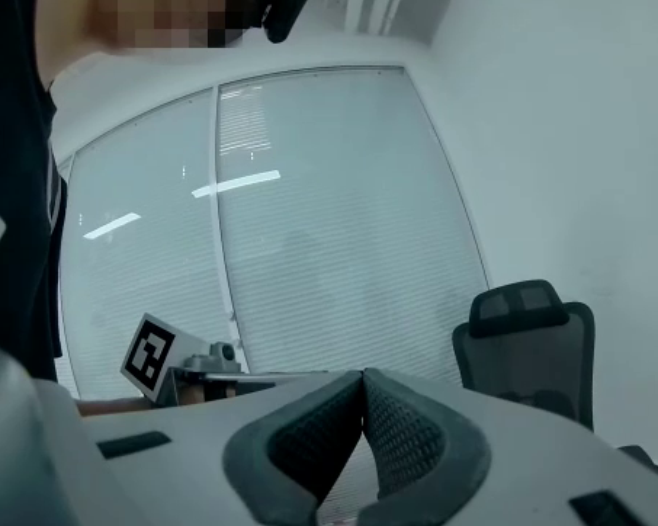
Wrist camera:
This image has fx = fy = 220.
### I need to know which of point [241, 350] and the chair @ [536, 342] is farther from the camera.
Point [241, 350]

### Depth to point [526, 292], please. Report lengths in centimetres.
57.5 centimetres

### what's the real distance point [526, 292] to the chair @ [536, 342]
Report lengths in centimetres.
18.1 centimetres

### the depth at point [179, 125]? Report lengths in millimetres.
975 millimetres

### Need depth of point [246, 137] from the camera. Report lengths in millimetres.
957 millimetres

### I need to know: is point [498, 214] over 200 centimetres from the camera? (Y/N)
N

